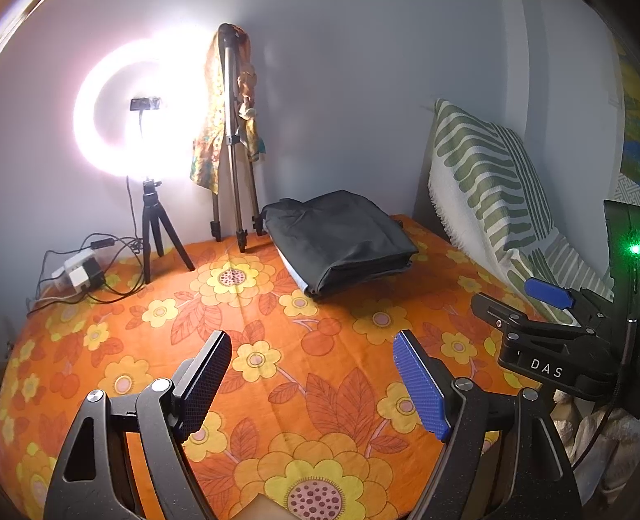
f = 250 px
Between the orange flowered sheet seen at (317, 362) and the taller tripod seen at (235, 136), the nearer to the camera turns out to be the orange flowered sheet.
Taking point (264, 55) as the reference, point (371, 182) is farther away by 29.7 cm.
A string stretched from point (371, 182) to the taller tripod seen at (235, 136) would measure 42.5 cm.
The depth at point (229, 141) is 43.1 cm.
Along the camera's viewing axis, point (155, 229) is 46.6 cm out.
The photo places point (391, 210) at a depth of 79.9 cm.
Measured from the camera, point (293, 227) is 50.6 cm away.
